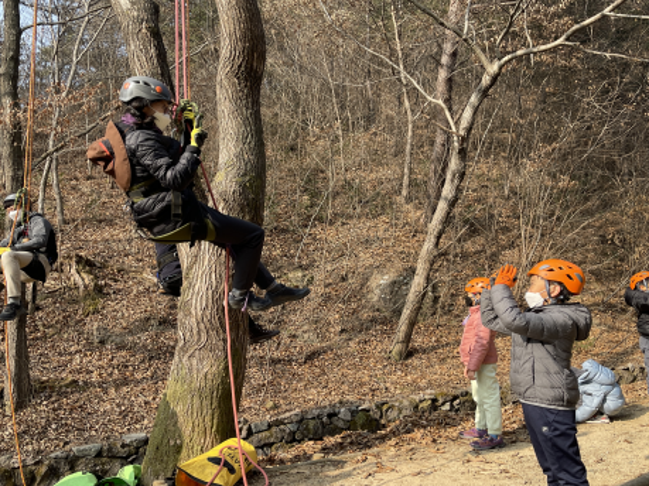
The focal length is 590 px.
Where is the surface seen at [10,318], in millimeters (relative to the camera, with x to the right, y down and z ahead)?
(-2975, 717, 5422)

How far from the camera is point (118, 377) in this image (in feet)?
32.8

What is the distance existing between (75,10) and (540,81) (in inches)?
485

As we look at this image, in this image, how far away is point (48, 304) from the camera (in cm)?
1219

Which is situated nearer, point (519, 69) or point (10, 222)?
point (10, 222)

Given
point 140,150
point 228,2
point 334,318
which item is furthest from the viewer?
point 334,318

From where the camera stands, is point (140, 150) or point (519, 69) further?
point (519, 69)

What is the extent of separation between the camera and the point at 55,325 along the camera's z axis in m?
11.5

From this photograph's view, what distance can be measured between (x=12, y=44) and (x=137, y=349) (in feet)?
19.0

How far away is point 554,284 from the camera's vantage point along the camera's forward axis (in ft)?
12.9

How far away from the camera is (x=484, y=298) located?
414 centimetres

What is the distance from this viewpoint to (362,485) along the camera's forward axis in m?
5.07

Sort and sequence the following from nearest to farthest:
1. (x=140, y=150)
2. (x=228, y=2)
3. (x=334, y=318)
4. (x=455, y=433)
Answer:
(x=140, y=150), (x=228, y=2), (x=455, y=433), (x=334, y=318)

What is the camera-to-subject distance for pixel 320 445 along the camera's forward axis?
25.4 ft

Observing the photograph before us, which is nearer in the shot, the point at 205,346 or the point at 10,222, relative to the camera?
the point at 205,346

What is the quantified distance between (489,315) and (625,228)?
10969 millimetres

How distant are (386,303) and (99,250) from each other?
287 inches

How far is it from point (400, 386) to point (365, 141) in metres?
8.54

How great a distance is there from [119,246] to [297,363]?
21.6ft

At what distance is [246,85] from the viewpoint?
558cm

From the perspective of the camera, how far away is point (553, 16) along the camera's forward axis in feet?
44.9

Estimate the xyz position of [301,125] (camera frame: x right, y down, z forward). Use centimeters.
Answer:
(-65, -332, 1651)

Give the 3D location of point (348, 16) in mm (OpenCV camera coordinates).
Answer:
(528, -5055, 13115)
